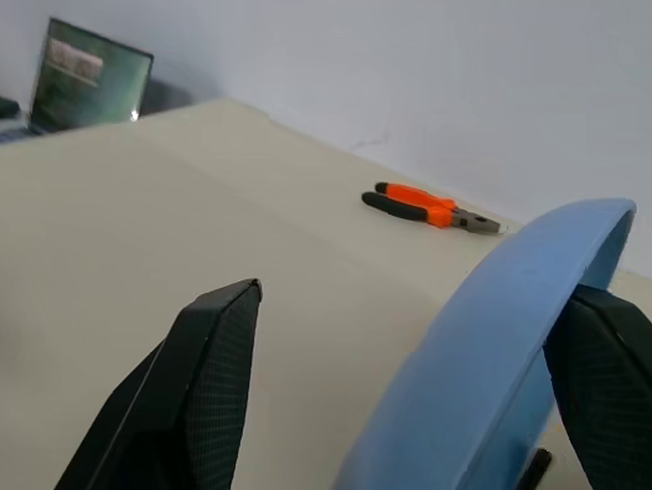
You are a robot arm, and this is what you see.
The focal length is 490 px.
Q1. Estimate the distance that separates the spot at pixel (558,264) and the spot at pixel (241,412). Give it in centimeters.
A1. Just about 6.3 cm.

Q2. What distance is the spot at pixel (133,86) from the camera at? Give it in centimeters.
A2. Roughly 82.9 cm.

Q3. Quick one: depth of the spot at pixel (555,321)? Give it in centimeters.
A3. The depth is 8.5 cm.

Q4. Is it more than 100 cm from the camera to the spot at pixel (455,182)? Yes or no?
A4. No.

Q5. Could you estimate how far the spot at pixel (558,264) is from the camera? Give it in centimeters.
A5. Estimated at 8.8 cm.

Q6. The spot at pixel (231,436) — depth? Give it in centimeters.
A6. About 8.0 cm from the camera.

